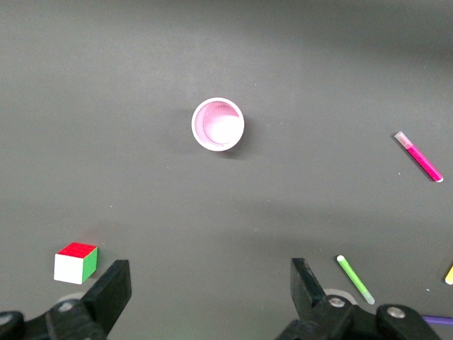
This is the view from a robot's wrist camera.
A gripper closing on the small coloured cube needs an opening of about 84 mm.
The pink cup is at a depth of 551 mm.
